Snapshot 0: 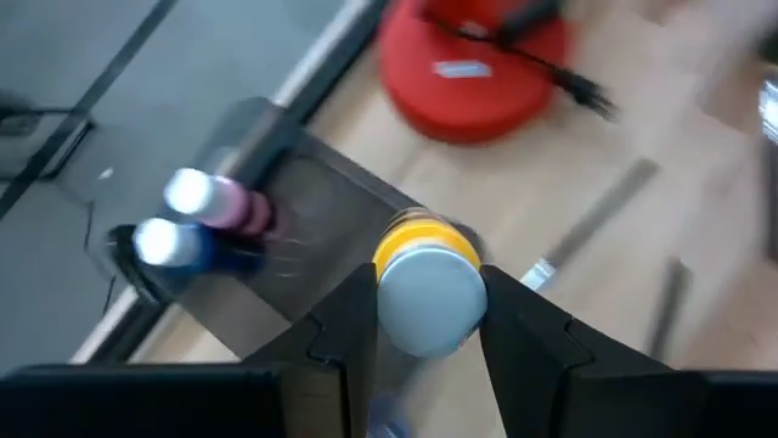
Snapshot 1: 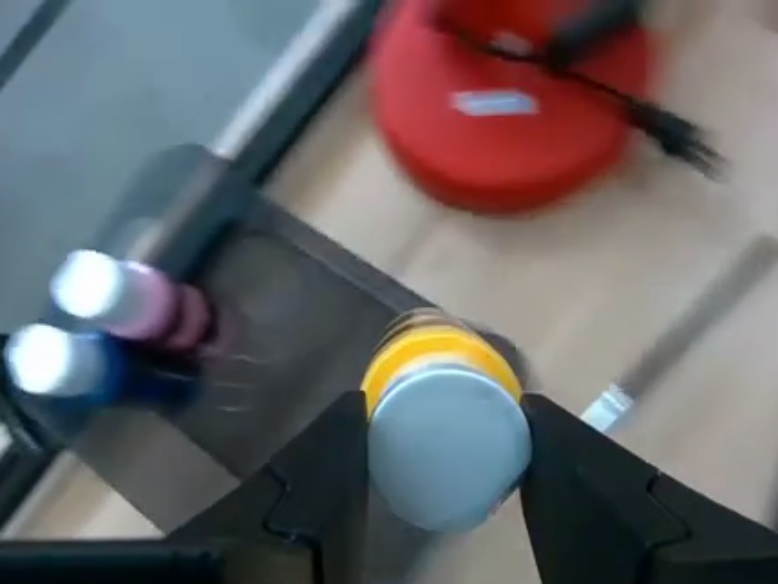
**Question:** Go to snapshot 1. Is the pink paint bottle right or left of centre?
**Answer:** Left.

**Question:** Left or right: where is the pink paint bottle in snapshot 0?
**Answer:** Left.

